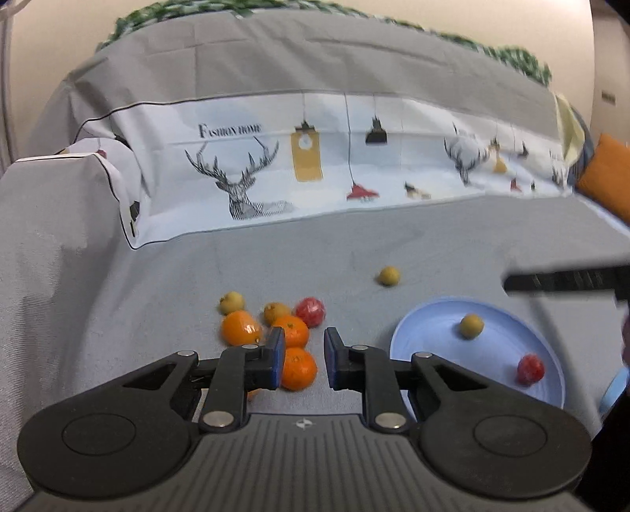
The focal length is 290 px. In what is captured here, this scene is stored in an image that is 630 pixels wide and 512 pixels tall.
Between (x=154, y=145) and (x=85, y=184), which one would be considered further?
(x=154, y=145)

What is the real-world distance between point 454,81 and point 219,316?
81.0cm

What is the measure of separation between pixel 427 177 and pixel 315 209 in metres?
0.337

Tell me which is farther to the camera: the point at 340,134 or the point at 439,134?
the point at 439,134

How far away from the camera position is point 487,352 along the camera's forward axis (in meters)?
0.266

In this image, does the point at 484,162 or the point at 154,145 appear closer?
the point at 154,145

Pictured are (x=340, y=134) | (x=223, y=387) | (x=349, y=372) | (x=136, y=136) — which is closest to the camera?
(x=223, y=387)

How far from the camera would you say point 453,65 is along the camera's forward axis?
605 millimetres

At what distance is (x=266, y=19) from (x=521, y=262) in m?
0.702

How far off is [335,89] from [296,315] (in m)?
0.501

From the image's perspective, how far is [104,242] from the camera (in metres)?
0.299

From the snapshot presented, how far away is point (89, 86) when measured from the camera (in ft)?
1.273

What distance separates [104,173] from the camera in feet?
1.073

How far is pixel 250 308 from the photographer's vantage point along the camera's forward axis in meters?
0.326

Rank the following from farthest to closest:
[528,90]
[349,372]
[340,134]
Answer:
[528,90]
[340,134]
[349,372]

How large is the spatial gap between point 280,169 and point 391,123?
0.284 metres

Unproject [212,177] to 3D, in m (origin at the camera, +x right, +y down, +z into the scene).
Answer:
(-0.186, -0.167, 0.533)

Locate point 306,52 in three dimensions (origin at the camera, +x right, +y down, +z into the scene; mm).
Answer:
(-2, -448, 508)

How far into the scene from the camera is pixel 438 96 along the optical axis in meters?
0.619

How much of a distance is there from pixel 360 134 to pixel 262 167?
229 mm

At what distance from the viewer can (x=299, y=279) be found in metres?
0.377

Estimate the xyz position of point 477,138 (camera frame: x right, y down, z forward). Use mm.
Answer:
(491, -360, 691)

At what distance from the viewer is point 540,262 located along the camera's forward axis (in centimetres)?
42.5
